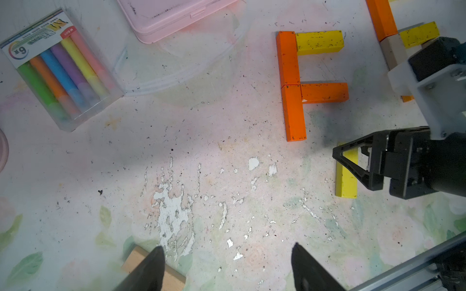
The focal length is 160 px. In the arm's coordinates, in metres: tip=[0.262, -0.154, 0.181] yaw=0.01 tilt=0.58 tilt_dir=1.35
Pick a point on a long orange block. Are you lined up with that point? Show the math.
Long orange block: pixel (326, 92)
Spot straight below the gripper: (212, 199)
Offset right in the picture ~ 0.194 m
Offset up in the picture ~ 0.168 m
Picture right, in the arm's axes = (cos(yaw), sin(yaw)) = (cos(0.01), sin(0.01)) = (1.000, 0.010)
Picture up, in the arm's axes = (-sin(yaw), cos(yaw)) = (-0.010, 1.000)
Move = offset right * picture right + offset up * picture up = 0.194 * (1.000, 0.010) + 0.168 * (-0.010, 1.000) = (0.192, 0.170) m
New position = tip + move = (0.262, -0.154) + (0.192, 0.170) = (0.454, 0.016) m
Distance to move = sqrt(0.192**2 + 0.170**2) = 0.256 m
Lined up (within 0.02 m)? 0.256 >= 0.02, so no
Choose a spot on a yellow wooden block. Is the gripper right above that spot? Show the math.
Yellow wooden block: pixel (347, 181)
Spot straight below the gripper: (212, 199)
Offset right in the picture ~ 0.227 m
Offset up in the picture ~ 0.025 m
Picture right, in the arm's axes = (cos(yaw), sin(yaw)) = (cos(0.01), sin(0.01)) = (1.000, 0.010)
Picture up, in the arm's axes = (-sin(yaw), cos(yaw)) = (-0.010, 1.000)
Move = offset right * picture right + offset up * picture up = 0.227 * (1.000, 0.010) + 0.025 * (-0.010, 1.000) = (0.227, 0.027) m
New position = tip + move = (0.262, -0.154) + (0.227, 0.027) = (0.489, -0.127) m
Distance to move = sqrt(0.227**2 + 0.027**2) = 0.229 m
Lined up (within 0.02 m)? 0.229 >= 0.02, so no
